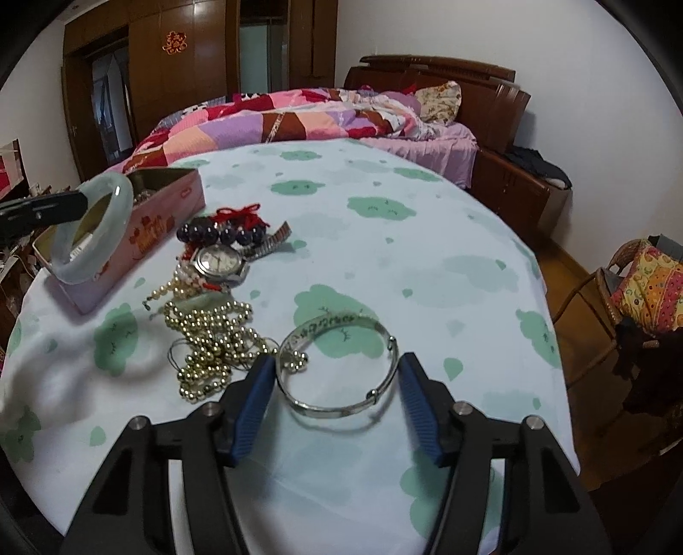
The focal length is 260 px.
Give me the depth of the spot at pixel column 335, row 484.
The spot at pixel column 335, row 484 sits about 3 in away.
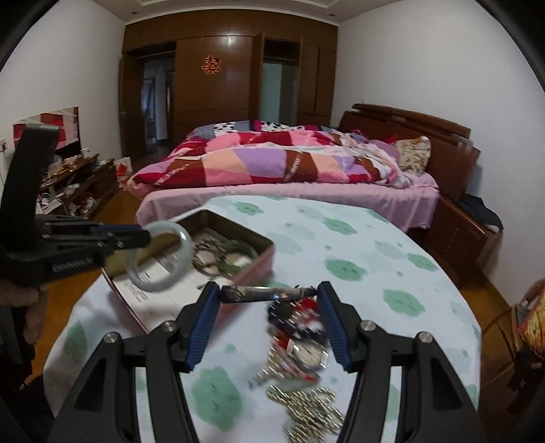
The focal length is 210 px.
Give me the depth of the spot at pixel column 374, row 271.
The spot at pixel column 374, row 271 sits about 12 in away.
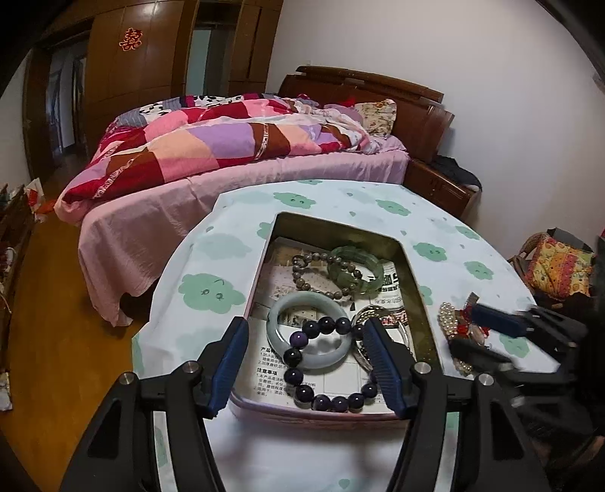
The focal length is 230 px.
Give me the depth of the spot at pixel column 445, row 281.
The spot at pixel column 445, row 281 sits about 11 in away.
